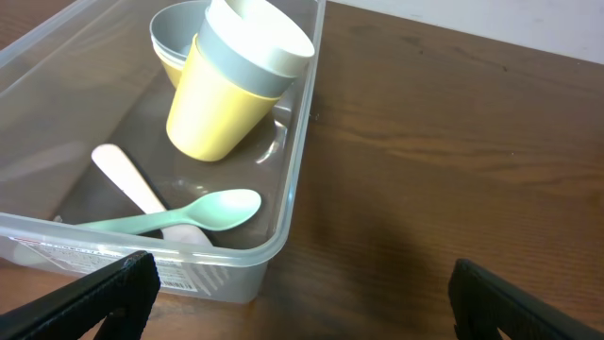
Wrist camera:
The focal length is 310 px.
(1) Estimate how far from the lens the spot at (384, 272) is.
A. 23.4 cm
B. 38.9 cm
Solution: A. 23.4 cm
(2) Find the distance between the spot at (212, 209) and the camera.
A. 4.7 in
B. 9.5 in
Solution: B. 9.5 in
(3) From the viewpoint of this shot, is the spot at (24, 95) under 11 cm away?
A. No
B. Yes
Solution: A. No
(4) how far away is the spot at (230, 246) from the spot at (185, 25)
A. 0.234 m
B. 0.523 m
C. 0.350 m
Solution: A. 0.234 m
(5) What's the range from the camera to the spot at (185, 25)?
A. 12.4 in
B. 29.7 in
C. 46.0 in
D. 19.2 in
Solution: A. 12.4 in
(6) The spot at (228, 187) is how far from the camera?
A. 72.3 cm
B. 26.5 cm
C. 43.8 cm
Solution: B. 26.5 cm
